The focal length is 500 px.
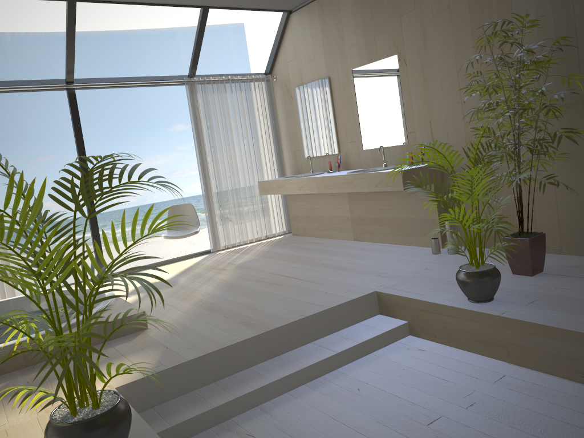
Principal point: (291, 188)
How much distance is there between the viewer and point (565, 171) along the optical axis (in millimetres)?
3712

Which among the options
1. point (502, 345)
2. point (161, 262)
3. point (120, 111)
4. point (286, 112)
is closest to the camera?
point (502, 345)

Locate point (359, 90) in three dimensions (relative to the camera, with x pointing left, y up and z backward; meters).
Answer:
(-0.71, 1.04, -5.34)

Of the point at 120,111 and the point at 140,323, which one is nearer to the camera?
the point at 140,323

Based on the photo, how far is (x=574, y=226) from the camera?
146 inches

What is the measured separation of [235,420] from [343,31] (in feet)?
13.5

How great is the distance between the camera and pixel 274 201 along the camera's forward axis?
652 cm

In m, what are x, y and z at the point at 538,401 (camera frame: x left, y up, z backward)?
(-1.15, -0.99, -2.36)

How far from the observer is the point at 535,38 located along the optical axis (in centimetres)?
373

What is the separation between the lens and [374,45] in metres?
5.06

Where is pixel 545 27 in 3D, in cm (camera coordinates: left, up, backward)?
(-184, 117, -367)

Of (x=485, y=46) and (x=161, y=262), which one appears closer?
(x=485, y=46)

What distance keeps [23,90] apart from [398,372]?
4.42 meters

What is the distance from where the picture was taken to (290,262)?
4.97 m

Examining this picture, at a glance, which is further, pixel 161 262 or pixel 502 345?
pixel 161 262

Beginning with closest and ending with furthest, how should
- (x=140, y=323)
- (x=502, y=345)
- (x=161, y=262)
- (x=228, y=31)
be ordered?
(x=502, y=345) → (x=140, y=323) → (x=161, y=262) → (x=228, y=31)

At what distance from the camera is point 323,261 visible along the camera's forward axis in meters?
4.78

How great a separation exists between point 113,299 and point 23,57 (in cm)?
1293

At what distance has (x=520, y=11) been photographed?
12.4ft

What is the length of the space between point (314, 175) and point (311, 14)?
185 centimetres

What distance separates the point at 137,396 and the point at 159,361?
0.80 feet

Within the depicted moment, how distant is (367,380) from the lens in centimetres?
281

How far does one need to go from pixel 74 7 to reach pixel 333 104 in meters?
2.79
